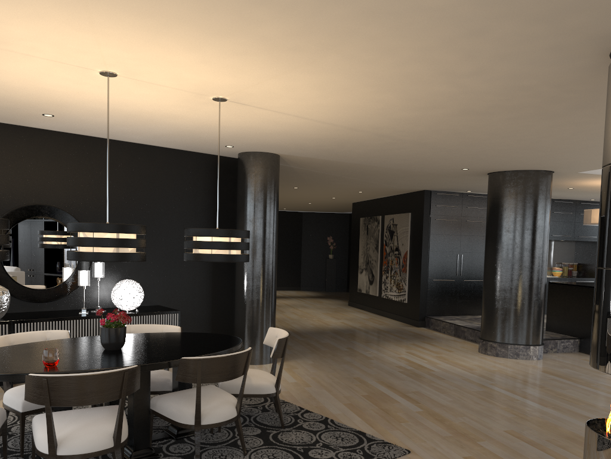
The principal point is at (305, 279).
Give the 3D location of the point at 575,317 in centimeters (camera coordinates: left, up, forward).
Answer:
(-435, -59, 848)

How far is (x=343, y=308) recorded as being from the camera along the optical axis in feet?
44.0

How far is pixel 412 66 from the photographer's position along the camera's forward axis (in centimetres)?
340

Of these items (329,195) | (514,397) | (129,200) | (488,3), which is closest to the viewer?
(488,3)

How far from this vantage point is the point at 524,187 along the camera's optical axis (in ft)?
24.8

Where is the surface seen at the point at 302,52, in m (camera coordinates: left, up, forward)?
(0.02, 1.38, 3.21)

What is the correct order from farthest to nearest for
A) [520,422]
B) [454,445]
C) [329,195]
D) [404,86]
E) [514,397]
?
[329,195], [514,397], [520,422], [454,445], [404,86]

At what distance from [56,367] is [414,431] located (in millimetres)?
2894

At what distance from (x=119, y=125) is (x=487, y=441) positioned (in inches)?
181

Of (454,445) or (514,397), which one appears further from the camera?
(514,397)

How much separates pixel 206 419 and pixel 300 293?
1382 centimetres

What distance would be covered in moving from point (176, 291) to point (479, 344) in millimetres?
4632

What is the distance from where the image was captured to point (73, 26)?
2916 millimetres

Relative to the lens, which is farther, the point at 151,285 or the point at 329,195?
the point at 329,195

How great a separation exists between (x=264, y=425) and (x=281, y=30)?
122 inches

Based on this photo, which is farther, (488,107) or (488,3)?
(488,107)

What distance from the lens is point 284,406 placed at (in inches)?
199

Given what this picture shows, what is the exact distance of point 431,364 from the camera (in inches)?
284

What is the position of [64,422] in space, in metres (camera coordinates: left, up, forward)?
(1.48, -0.87, 3.24)

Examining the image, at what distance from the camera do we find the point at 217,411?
370cm

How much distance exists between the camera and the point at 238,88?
3981 mm

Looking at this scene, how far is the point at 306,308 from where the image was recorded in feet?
43.2

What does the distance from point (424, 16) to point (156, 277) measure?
15.8ft
